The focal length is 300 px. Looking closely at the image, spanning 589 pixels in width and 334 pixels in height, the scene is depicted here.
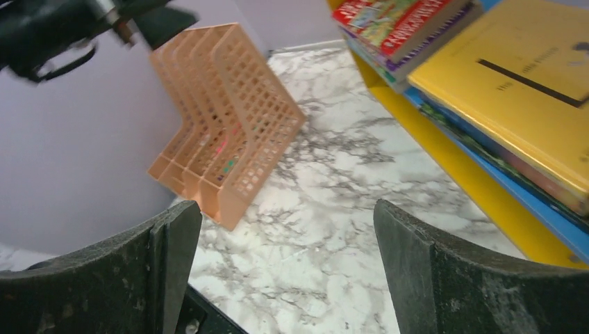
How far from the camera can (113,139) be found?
29.39 inches

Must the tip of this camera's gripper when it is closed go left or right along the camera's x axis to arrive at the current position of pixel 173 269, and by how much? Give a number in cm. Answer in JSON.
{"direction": "left", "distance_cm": 4.2}

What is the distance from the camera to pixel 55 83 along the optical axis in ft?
2.112

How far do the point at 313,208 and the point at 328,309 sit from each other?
0.184 meters

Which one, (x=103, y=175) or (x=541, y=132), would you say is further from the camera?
(x=103, y=175)

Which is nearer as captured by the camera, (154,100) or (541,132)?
(541,132)

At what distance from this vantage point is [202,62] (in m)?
0.590

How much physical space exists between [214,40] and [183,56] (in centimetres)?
10.3

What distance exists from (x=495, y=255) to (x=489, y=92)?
0.900ft

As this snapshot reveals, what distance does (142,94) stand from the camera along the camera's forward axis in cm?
77.7

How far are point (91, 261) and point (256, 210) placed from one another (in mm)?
583

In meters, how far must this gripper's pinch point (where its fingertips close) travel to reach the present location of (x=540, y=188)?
0.255

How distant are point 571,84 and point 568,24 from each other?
7.6cm

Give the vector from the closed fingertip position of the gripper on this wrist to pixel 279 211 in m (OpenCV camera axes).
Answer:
(-0.029, 0.069, 0.471)

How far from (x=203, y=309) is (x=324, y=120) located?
47.2cm

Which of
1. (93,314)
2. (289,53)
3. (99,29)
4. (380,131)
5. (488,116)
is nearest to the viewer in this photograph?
(93,314)

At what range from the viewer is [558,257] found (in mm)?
349

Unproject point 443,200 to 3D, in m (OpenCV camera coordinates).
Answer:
(0.227, 0.048, 0.464)

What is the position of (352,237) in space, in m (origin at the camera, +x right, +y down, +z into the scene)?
(0.095, 0.115, 0.507)

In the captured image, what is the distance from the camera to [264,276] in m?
0.554

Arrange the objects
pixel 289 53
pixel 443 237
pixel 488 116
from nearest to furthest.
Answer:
1. pixel 443 237
2. pixel 488 116
3. pixel 289 53

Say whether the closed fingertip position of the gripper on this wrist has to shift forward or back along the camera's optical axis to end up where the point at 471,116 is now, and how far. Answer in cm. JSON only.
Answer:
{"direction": "forward", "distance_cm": 14.6}

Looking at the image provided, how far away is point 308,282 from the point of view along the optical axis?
1.654 ft

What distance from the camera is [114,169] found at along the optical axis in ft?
2.494

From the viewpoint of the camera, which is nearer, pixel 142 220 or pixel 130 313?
pixel 130 313

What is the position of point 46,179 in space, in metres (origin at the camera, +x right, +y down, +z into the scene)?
(-0.554, 0.023, 0.661)

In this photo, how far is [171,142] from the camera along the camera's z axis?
830 mm
